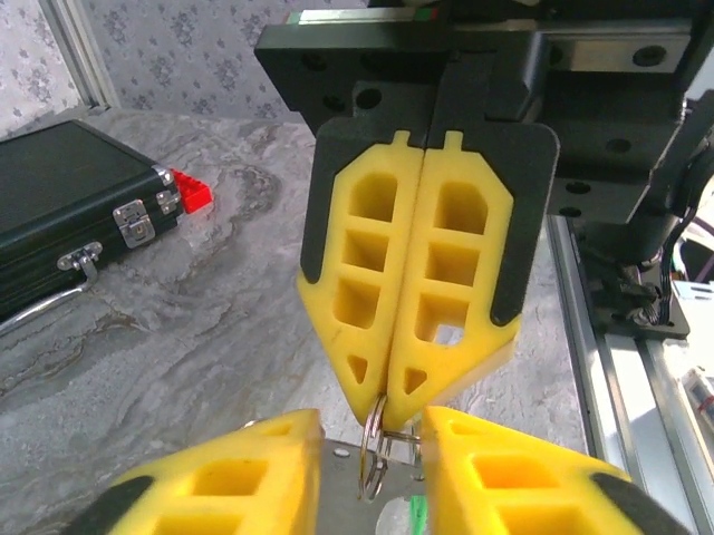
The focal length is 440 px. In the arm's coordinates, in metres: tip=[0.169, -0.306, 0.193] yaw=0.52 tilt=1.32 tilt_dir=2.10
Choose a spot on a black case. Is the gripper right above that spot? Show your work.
Black case: at (68, 175)
Where the gripper would land: (368, 432)
Gap right in the image ~ -0.273 m
Gap up in the image ~ 0.302 m
Image right, in the arm's axes = (cos(yaw), sin(yaw)) = (cos(0.52), sin(0.52)) = (0.868, 0.497)
Image up, in the arm's axes = (-sin(yaw), cos(yaw)) = (-0.497, 0.868)
Move = gap right * image right + gap up * image up = -0.273 * (0.868, 0.497) + 0.302 * (-0.497, 0.868) = (-0.387, 0.126) m
Goal = tip + move = (0.169, -0.306) + (-0.387, 0.126) = (-0.218, -0.180) m
Distance to move = sqrt((-0.387)**2 + 0.126**2) = 0.407 m
Lined up (within 0.02 m)? 0.407 >= 0.02, so no
